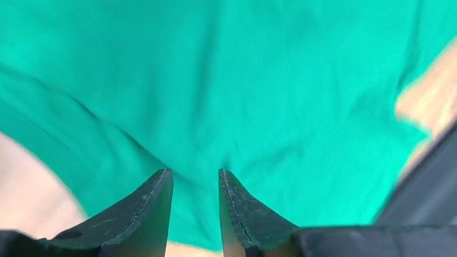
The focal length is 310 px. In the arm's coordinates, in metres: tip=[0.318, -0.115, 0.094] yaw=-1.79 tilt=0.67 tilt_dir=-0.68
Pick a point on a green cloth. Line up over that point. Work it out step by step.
Green cloth: at (261, 64)
Going straight down, the gripper lands at: (161, 132)
Gap right in the picture ≈ 0.080 m
Gap up in the picture ≈ 0.045 m
Picture right, in the arm's axes = (cos(yaw), sin(yaw)) = (cos(-1.79), sin(-1.79)) = (-0.217, -0.976)
Picture up, in the arm's axes = (-sin(yaw), cos(yaw)) = (0.976, -0.217)
Move = gap right × picture right + gap up × picture up = 0.080 × (-0.217, -0.976) + 0.045 × (0.976, -0.217) = (0.027, -0.088) m
New position = tip + move = (0.318, -0.115) + (0.027, -0.088) = (0.345, -0.203) m
Distance to move = √(0.027² + (-0.088)²) = 0.092 m
Lined up to begin with (within 0.02 m)? 0.092 ≥ 0.02, so no
